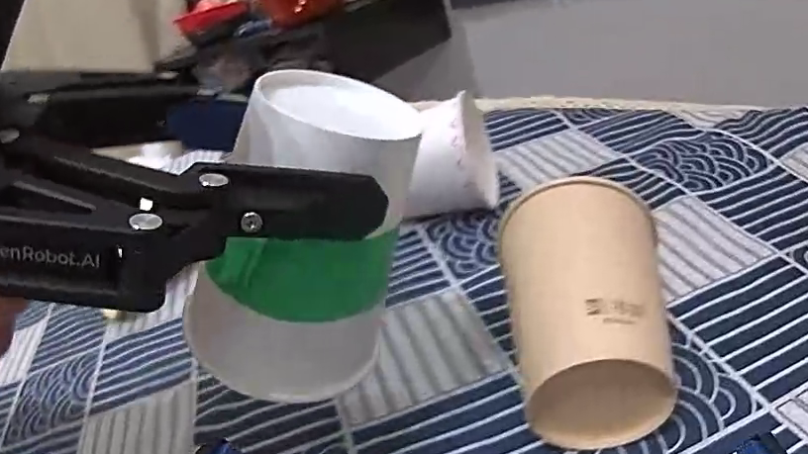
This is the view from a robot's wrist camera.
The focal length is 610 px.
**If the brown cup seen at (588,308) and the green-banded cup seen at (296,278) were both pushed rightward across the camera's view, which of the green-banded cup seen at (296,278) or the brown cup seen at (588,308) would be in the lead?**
the brown cup

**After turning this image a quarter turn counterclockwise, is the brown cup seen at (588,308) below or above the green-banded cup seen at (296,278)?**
above

